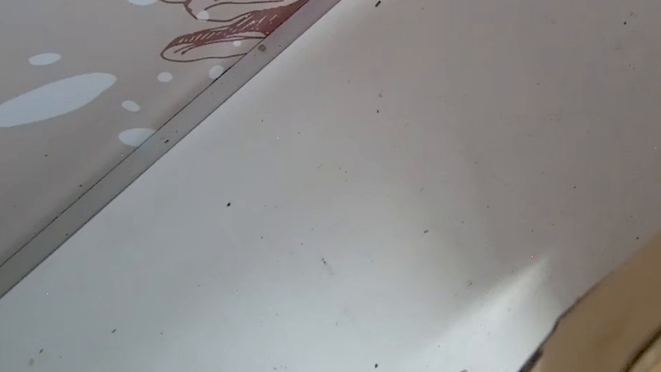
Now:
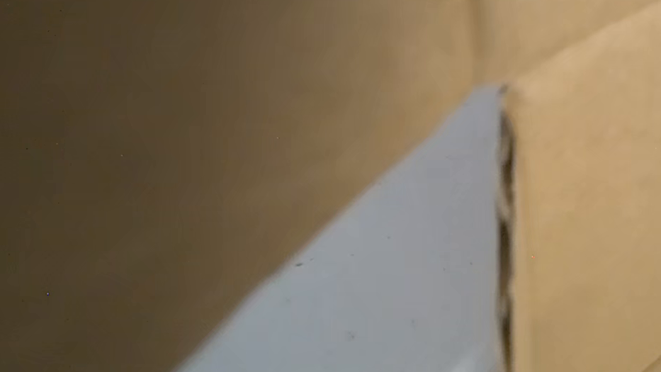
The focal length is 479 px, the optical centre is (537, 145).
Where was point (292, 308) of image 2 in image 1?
[426, 264]
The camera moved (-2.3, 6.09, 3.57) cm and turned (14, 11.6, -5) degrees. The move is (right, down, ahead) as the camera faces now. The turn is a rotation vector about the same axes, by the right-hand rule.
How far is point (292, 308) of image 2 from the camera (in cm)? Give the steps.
Same point in image 1: (426, 264)
Lens distortion: small, but non-square pixels can throw off triangulation
Depth by eye ~ 22.8 cm
